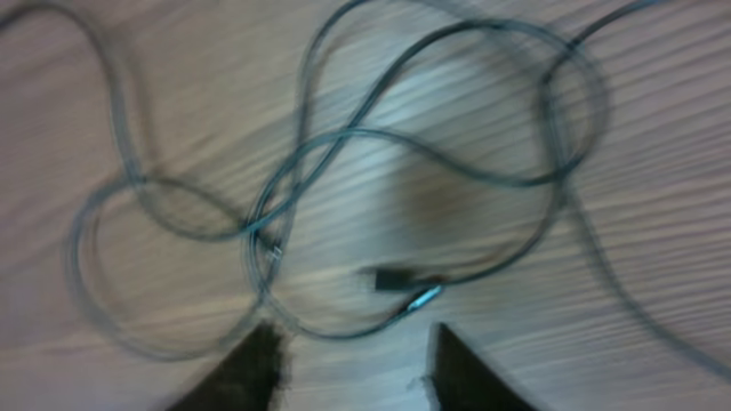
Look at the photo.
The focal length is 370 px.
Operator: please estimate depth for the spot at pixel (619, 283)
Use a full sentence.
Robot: The z-distance from the camera to the spot at pixel (619, 283) is 24.4 cm.
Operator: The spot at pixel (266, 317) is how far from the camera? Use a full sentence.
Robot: From the viewpoint of this photo, the spot at pixel (266, 317) is 28.8 cm away.
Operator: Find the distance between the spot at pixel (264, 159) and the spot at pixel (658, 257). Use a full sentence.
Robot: The actual distance between the spot at pixel (264, 159) and the spot at pixel (658, 257) is close to 27.2 cm.
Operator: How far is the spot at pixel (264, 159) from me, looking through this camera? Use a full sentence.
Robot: The estimated depth of the spot at pixel (264, 159) from the camera is 26.6 cm.
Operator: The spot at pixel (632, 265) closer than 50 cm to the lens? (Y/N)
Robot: Y
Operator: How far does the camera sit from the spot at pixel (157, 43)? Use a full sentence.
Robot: Judging by eye, the spot at pixel (157, 43) is 26.3 cm from the camera.
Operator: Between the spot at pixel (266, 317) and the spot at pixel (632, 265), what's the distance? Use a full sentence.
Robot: The spot at pixel (266, 317) and the spot at pixel (632, 265) are 26.0 cm apart.
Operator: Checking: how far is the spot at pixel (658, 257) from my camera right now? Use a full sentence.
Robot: Looking through the camera, the spot at pixel (658, 257) is about 23.8 cm away.
